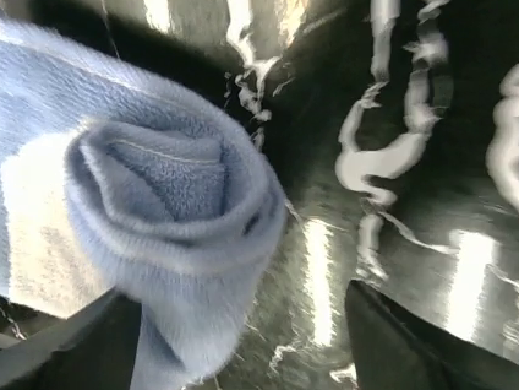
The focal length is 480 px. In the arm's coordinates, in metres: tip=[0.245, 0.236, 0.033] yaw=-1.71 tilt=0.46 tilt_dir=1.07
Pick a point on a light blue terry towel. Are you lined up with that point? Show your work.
Light blue terry towel: at (109, 180)
Where the gripper would land: (242, 292)
Offset right in the image ≈ -0.033 m
Offset up in the image ≈ 0.040 m
Image right, in the arm's axes = (cos(yaw), sin(yaw)) = (cos(-1.71), sin(-1.71)) = (-0.139, -0.990)
Image up, in the arm's axes = (-sin(yaw), cos(yaw)) = (0.990, -0.139)
Move = offset right × image right + offset up × image up = -0.033 × (-0.139, -0.990) + 0.040 × (0.990, -0.139) = (0.044, 0.027) m
New position = tip + move = (0.245, 0.236) + (0.044, 0.027) = (0.289, 0.263) m
Length of the move = √(0.044² + 0.027²) = 0.052 m
Lined up (within 0.02 m)? 0.052 ≥ 0.02, so no
